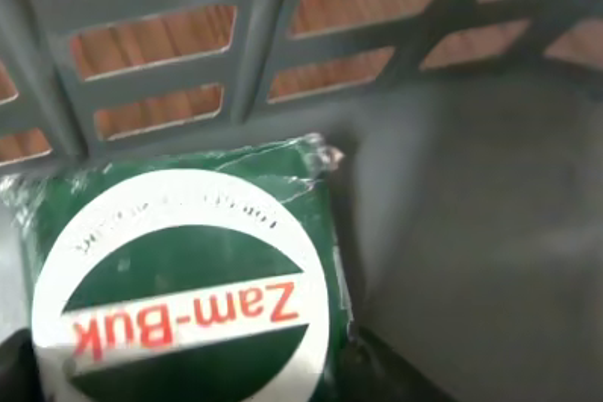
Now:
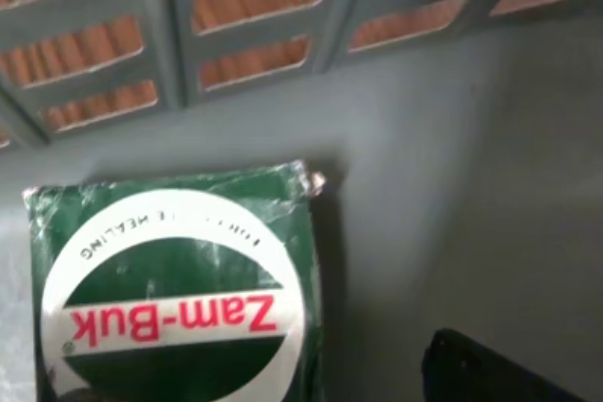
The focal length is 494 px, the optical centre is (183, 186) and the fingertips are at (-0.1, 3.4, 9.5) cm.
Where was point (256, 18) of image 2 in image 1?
[155, 64]
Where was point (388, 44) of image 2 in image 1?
[310, 95]
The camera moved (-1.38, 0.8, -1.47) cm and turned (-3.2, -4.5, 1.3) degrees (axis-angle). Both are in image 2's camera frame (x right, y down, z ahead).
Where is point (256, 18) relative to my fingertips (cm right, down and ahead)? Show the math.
In image 1: (155, 64)
Lens distortion: small
With the camera's turn undone = (155, 64) rotated by (3.2, 4.5, -1.3) degrees = (191, 35)
Parallax in x = 191 - 256 = -65 px
Pixels from centre = 191 - 183 = 8 px
Depth = (focal length * move right - pixels from centre * move ahead) / parallax = (494 * (-1.38) - 8 * (-1.47)) / (-65) = (-681.72 - (-11.76)) / (-65) = -669.96 / (-65) = 10.3 cm
Right of the camera = (x - centre x) * depth / focal length = (256 - 183) * 10.3 / 494 = 1.5 cm
Down from the camera = (y - centre y) * depth / focal length = (18 - 186) * 10.3 / 494 = -3.5 cm
From the fingertips = (right, down, depth) - fingertips = (1.5, -3.5, 10.3) - (-0.1, 3.4, 9.5) = (1.6, -6.9, 0.8) cm
Between the fingers? no
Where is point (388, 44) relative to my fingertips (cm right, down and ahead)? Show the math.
In image 1: (310, 95)
Lens distortion: small
With the camera's turn undone = (310, 95) rotated by (3.2, 4.5, -1.3) degrees = (352, 60)
Parallax in x = 352 - 388 = -36 px
Pixels from centre = 352 - 183 = 169 px
Depth = (focal length * move right - pixels from centre * move ahead) / parallax = (494 * (-1.38) - 169 * (-1.47)) / (-36) = (-681.72 - (-248.43)) / (-36) = -433.29 / (-36) = 12.0 cm
Right of the camera = (x - centre x) * depth / focal length = (388 - 183) * 12.0 / 494 = 5.0 cm
Down from the camera = (y - centre y) * depth / focal length = (44 - 186) * 12.0 / 494 = -3.4 cm
From the fingertips = (right, down, depth) - fingertips = (5.0, -3.4, 12.0) - (-0.1, 3.4, 9.5) = (5.1, -6.8, 2.5) cm
Between the fingers? no
